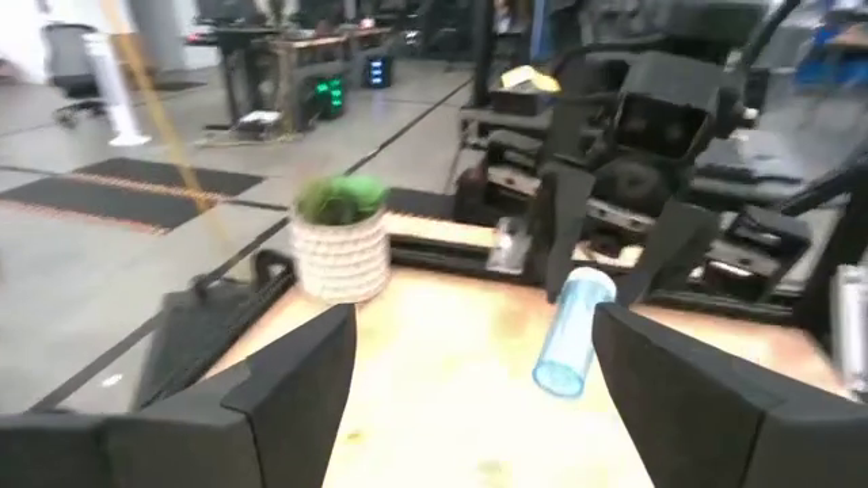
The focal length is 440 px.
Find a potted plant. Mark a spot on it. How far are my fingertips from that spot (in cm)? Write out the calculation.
Where the fingertips would meet: at (478, 324), depth ≈ 11.0 cm
Potted plant: at (339, 239), depth ≈ 56.1 cm
Forward = object depth - fingertip depth = 56.1 - 11.0 = 45.1 cm
Right of the fingertips ≈ -13.5 cm
Down from the fingertips ≈ -3.0 cm
Total distance = √(forward² + right² + down²) = √(45.1² + (-13.5)² + (-3.0)²) = 47.2 cm
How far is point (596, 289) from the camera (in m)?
0.21
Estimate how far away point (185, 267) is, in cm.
223.8
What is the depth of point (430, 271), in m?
0.70
